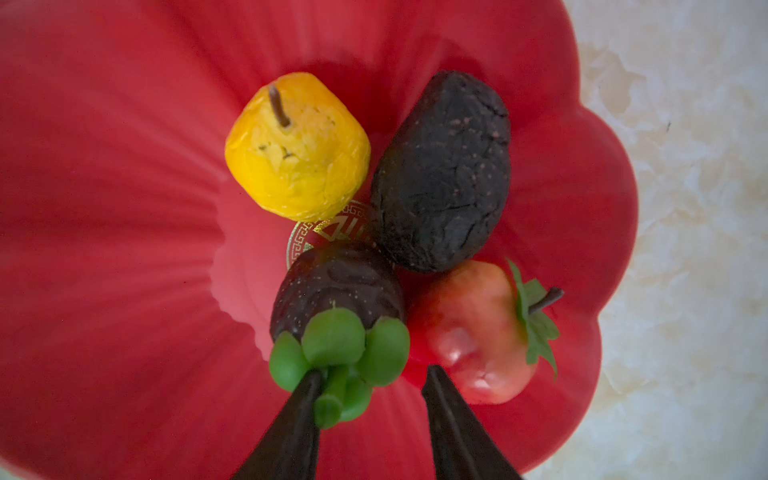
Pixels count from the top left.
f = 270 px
If this photo were rotated 90 degrees counterclockwise, would the yellow pear end up above or below the strawberry @ [469, 333]?

below

Suppose the image is a map with north at the top. Is the yellow pear north of the strawberry @ [469, 333]?

yes

If the yellow pear and the strawberry @ [469, 333] traded places in a tray, with the strawberry @ [469, 333] moving to where the yellow pear is, which way in the image would the strawberry @ [469, 333] move, left or right?

left

